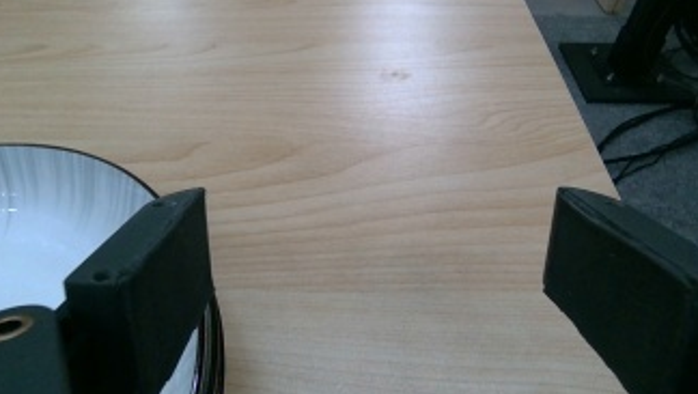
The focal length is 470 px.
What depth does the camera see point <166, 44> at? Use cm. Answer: It's about 31 cm away.
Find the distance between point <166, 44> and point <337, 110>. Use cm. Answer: Estimated: 14 cm.
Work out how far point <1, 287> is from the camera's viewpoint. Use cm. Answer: I'd estimate 16 cm.
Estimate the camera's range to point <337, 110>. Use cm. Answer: Close to 26 cm.
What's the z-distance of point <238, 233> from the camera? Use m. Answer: It's roughly 0.20 m from the lens.
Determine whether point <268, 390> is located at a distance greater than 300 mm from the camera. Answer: nope
